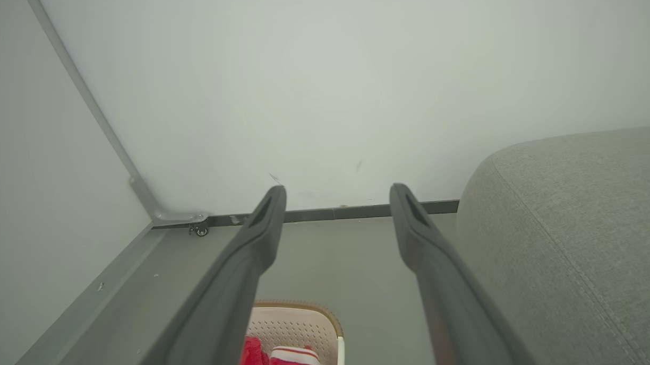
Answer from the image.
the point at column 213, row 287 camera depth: 0.07m.
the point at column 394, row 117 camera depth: 0.67m.
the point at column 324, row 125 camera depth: 0.71m.
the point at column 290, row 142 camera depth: 0.75m.
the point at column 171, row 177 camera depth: 0.89m.
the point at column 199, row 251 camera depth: 0.88m.
